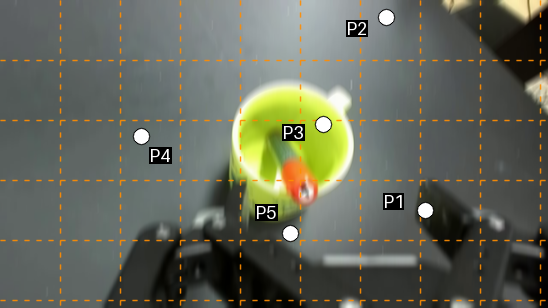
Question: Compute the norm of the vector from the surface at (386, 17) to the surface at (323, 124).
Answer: 0.248 m

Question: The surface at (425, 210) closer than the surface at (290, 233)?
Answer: yes

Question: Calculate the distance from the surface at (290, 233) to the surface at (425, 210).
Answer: 0.156 m

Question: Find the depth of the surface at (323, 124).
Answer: 0.247 m

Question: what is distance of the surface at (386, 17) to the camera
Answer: 0.408 m

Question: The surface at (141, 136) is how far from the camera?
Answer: 0.297 m

